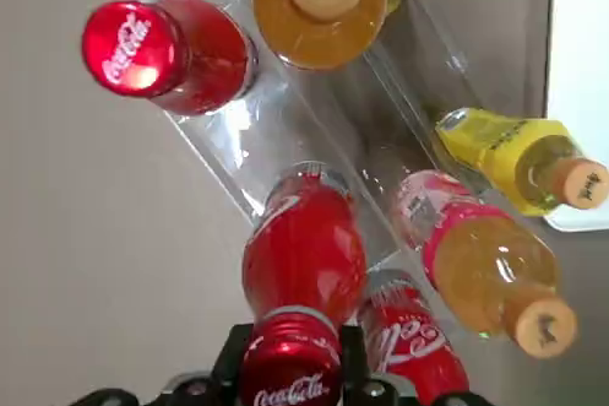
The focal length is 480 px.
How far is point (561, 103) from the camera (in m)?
0.483
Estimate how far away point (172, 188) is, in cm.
48.1
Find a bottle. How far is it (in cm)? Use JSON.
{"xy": [531, 158], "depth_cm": 31.0}
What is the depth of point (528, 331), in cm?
21.5
